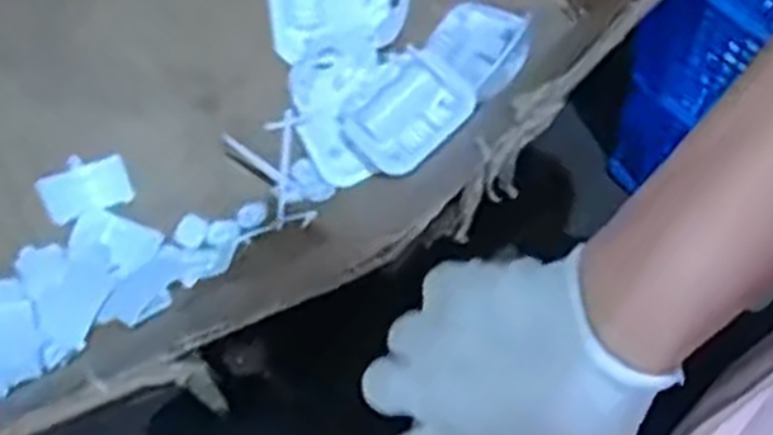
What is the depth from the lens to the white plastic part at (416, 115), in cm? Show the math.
Edge pixels: (367, 167), (457, 81)
True span parallel to the image plane ~ 9.4 cm
Span in pixels = sqrt((457 - 367)**2 + (167 - 81)**2) = 124 px
Focal length ~ 1000 px
Distance from the camera = focal length * true span / span in pixels = 1000 * 9.4 / 124 = 75.8 cm
